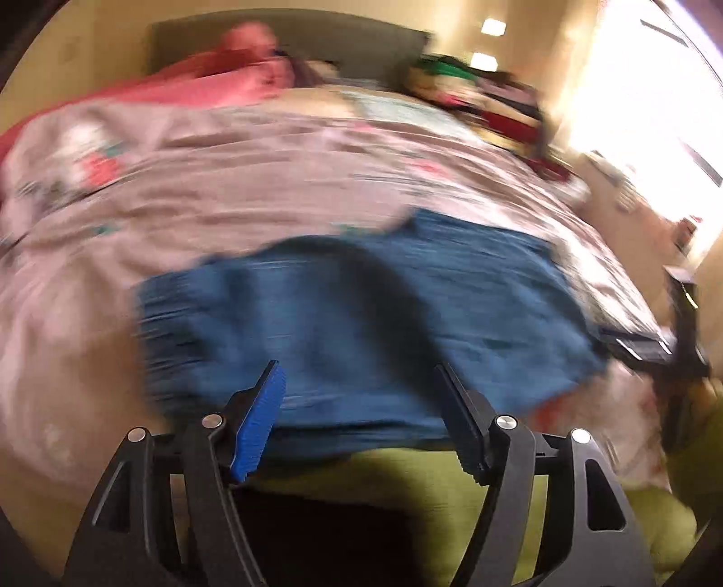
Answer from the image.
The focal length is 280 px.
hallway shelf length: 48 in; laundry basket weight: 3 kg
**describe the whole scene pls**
A bedroom seen from a gripper camera, with a blue garment spread on a bed covered in a pinkish floral sheet. A red bundle of fabric and a pile of mixed cloth sit toward the headboard, and bright light comes in from the right. Black gripper fingers show at the bottom, and another black device is at the right edge.

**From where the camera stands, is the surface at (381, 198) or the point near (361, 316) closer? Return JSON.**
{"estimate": "point near (361, 316)"}

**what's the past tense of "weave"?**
The usual past tense of "weave" is "wove".

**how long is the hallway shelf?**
48 in

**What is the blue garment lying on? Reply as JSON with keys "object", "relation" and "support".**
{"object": "blue garment", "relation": "on", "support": "bed"}

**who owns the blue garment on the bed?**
Can't tell who owns it from a photo.

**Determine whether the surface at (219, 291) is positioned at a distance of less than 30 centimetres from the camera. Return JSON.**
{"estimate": true}

